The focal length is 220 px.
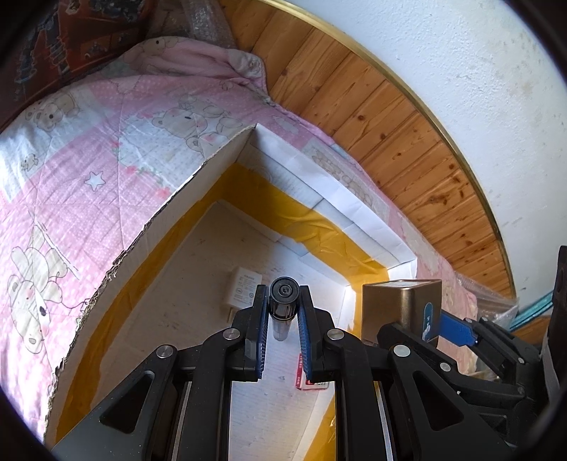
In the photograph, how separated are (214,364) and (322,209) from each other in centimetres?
17.5

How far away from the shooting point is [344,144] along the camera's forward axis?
47.2 cm

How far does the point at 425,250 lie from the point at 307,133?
0.446 meters

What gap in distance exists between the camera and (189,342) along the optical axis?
0.175 metres

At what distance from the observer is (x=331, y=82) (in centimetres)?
37.3

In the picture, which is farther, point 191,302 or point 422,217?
point 422,217

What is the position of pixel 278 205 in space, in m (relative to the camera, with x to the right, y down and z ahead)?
(-0.002, -0.031, 0.225)

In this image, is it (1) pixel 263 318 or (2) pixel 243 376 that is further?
(1) pixel 263 318

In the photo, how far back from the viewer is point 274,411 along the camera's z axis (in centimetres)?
17.7

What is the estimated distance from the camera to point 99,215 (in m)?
0.174

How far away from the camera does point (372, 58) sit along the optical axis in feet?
0.979

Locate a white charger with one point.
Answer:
(240,289)

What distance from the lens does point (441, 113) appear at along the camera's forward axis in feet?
1.055

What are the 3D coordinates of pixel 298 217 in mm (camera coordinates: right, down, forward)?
(18, -19, 229)

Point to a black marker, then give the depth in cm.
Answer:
(284, 294), 11.2 cm

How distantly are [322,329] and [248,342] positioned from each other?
32 millimetres

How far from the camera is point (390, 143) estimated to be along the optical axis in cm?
42.3

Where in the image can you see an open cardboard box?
(198,184)

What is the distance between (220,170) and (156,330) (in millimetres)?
154

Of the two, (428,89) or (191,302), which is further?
(428,89)
